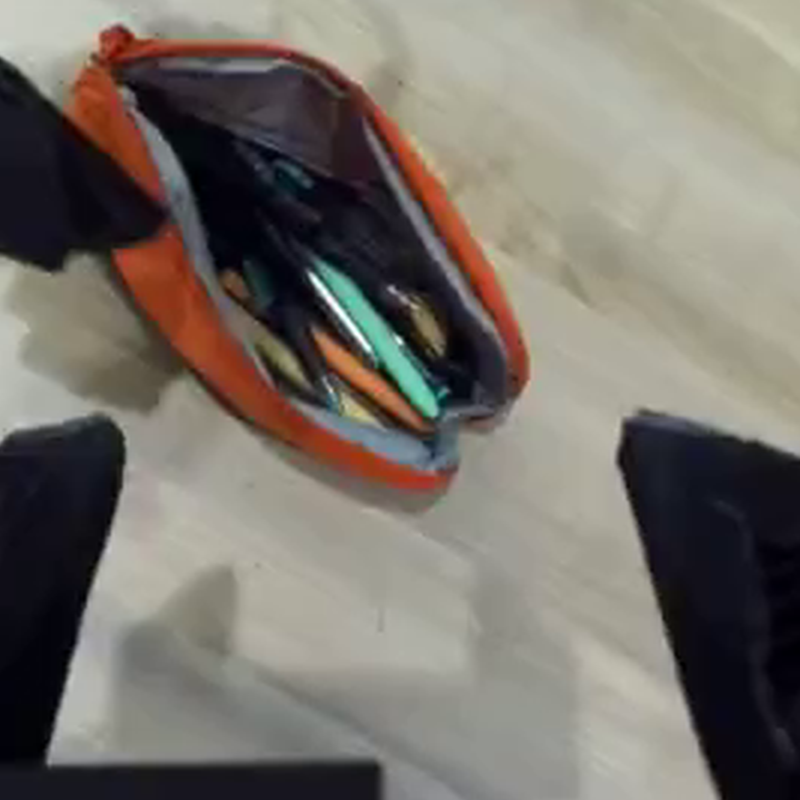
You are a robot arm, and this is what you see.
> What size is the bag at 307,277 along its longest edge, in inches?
Around 8 in long.
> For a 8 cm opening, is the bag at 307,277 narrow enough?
no
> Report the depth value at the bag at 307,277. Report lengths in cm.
Estimated at 46 cm.
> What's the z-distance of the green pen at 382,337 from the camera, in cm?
Somewhere near 46 cm.
